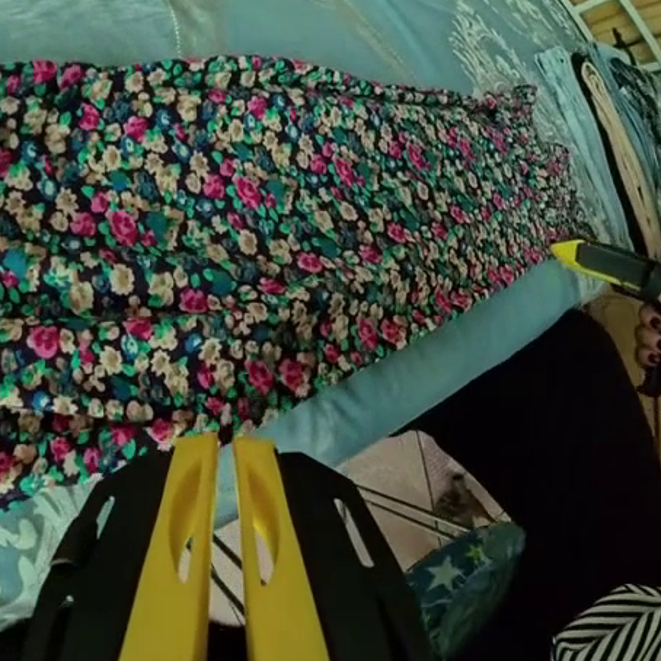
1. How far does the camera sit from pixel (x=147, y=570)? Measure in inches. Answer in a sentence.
The photo places pixel (x=147, y=570) at a depth of 2.6 in.
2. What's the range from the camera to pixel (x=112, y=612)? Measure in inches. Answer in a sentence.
Relative to the camera, pixel (x=112, y=612) sits at a depth of 2.1 in.
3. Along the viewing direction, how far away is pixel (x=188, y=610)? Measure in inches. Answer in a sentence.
In camera coordinates, pixel (x=188, y=610) has a depth of 2.3 in.
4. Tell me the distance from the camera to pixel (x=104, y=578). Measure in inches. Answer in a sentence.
The depth of pixel (x=104, y=578) is 2.4 in.
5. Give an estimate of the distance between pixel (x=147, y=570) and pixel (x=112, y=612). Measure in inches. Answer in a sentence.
The actual distance between pixel (x=147, y=570) and pixel (x=112, y=612) is close to 0.5 in.
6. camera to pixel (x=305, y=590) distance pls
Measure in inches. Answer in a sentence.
The distance between the lens and pixel (x=305, y=590) is 2.7 in.
